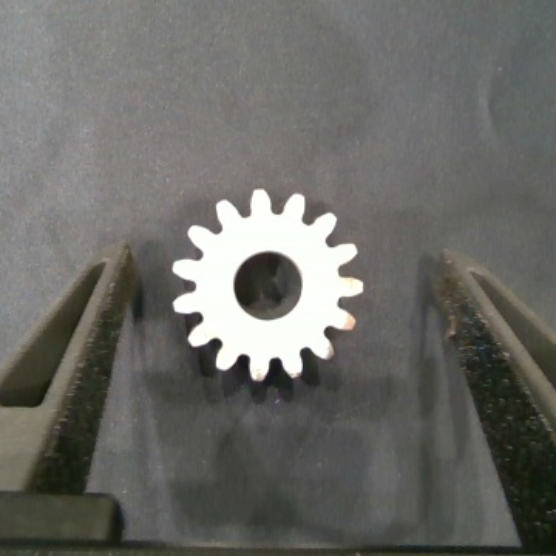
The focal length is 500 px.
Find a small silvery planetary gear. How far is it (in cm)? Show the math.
Location: (264, 241)
Opposite edges: (195, 285), (362, 285)
Size in the image = 362 − 195 = 167 px
Real size ≈ 3.6 cm
Distance = focal length × real size ÷ size in the image = 500 × 3.6 ÷ 167 = 10.8 cm
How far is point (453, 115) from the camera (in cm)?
13.6
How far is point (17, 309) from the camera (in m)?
0.133
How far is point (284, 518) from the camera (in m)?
0.140
